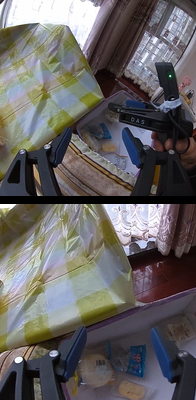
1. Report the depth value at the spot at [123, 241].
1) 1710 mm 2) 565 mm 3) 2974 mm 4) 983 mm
4
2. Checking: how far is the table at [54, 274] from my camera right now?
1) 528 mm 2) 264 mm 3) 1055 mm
2
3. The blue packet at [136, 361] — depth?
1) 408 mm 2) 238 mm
2
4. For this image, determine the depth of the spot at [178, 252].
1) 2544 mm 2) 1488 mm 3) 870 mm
3
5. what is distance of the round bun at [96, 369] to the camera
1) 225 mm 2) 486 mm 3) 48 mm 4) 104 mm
1
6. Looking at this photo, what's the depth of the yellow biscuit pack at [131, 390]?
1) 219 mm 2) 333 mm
1
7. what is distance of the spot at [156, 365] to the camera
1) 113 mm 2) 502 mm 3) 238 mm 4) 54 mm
3
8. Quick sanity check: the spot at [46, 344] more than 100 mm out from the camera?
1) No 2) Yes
2
